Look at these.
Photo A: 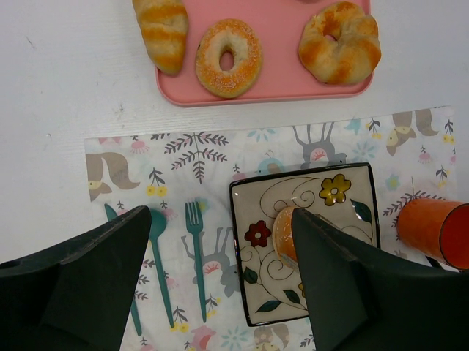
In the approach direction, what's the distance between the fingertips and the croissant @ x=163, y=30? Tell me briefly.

26.6cm or so.

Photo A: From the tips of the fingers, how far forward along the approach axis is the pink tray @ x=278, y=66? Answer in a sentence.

It's 29.4cm.

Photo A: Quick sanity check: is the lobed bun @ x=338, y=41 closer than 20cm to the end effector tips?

no

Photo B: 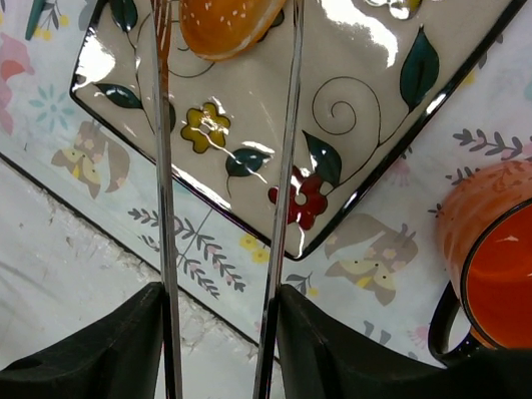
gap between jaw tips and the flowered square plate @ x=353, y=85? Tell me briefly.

Estimated at 16.3cm.

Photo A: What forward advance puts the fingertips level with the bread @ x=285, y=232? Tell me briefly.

10.1cm more.

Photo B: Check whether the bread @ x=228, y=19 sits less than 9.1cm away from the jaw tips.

no

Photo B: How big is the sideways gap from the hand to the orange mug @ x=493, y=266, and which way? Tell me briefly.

About 17.3cm right.

